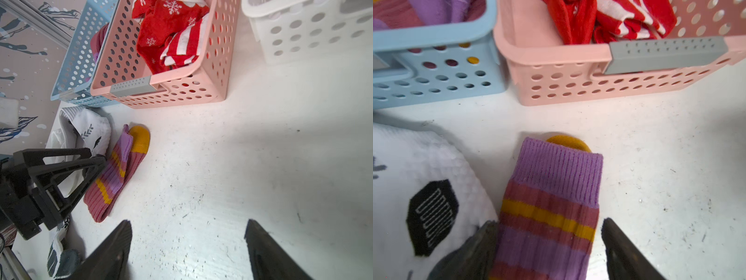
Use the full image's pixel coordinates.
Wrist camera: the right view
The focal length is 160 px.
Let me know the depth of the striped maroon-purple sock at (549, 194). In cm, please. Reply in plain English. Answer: It's about 13.3 centimetres away.
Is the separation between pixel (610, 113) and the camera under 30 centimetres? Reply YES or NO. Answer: YES
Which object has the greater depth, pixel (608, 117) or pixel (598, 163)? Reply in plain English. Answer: Looks like pixel (608, 117).
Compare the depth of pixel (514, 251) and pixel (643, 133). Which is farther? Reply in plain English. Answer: The more distant is pixel (643, 133).
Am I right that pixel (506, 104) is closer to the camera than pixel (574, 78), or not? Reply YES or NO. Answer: NO
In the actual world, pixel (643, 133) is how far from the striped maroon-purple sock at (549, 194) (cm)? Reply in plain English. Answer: About 12.1 centimetres.
